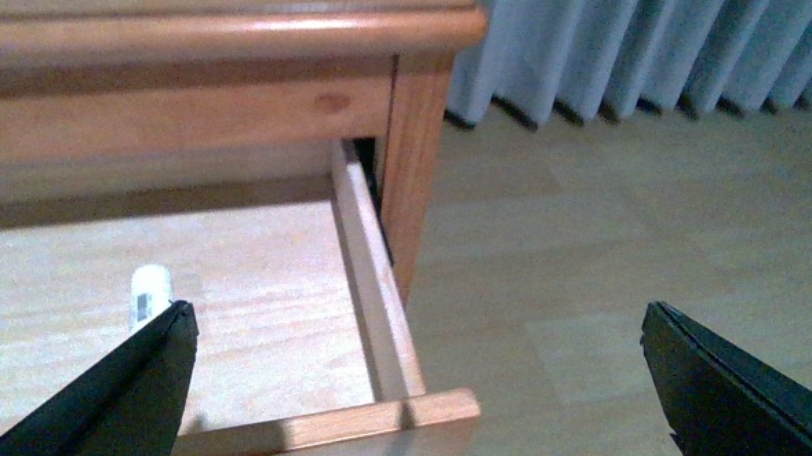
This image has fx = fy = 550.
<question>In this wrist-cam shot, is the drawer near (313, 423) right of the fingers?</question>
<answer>no</answer>
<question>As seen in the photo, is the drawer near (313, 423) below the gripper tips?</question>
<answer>yes</answer>
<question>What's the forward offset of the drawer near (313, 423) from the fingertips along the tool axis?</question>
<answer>0.077 m</answer>
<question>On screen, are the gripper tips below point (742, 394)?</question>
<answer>no</answer>
